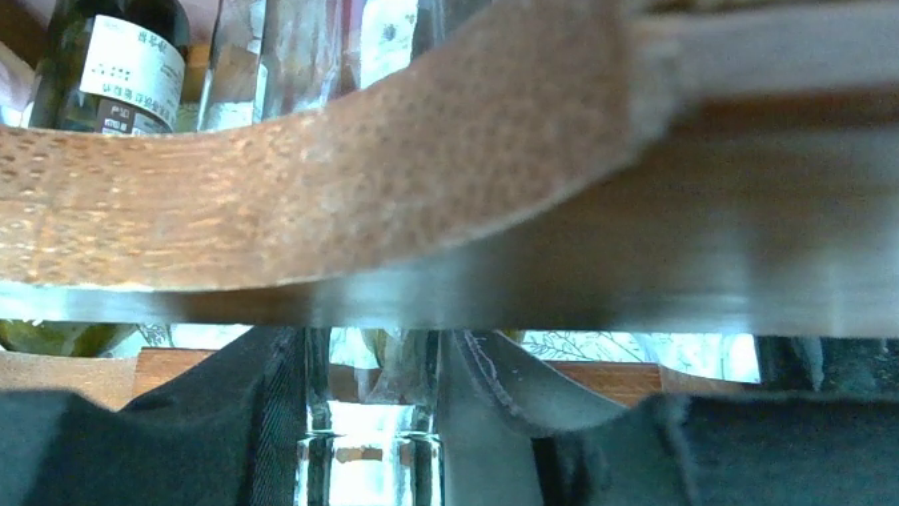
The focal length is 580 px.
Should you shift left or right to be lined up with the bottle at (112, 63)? left
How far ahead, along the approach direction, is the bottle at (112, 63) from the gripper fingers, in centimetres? 16.9
